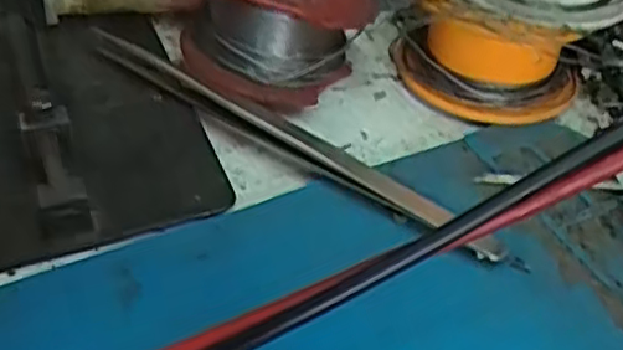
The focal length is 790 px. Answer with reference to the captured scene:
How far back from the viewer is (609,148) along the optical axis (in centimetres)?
12.5

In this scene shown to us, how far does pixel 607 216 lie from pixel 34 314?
13.7 cm

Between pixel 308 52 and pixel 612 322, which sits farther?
pixel 308 52

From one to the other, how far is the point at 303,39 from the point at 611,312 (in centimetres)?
9.8

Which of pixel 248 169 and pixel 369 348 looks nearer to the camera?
pixel 369 348

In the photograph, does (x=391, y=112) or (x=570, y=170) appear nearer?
(x=570, y=170)

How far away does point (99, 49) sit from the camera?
0.747 feet

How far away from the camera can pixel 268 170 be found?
20.4cm

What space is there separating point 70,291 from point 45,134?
0.041 metres

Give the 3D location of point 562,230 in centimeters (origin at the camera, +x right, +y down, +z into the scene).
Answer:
(6.0, 1.3, 19.3)

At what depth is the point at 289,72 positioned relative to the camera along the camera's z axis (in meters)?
0.214

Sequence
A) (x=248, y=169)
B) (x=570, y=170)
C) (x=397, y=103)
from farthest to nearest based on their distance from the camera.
1. (x=397, y=103)
2. (x=248, y=169)
3. (x=570, y=170)

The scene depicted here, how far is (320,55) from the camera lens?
208mm

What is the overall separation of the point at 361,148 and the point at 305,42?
0.032 m

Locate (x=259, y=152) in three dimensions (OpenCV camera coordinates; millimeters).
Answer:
(-14, -6, 208)

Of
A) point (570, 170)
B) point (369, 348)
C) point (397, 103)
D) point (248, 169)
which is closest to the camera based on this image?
point (570, 170)

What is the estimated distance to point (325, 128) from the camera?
216 millimetres

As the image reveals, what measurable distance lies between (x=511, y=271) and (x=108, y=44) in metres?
0.127

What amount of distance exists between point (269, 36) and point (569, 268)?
0.095 m

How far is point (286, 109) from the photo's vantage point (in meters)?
0.216

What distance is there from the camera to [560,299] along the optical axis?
0.587ft

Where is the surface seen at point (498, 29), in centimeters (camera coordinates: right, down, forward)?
(4.8, -3.7, 20.3)

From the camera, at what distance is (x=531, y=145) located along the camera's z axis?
8.48 inches
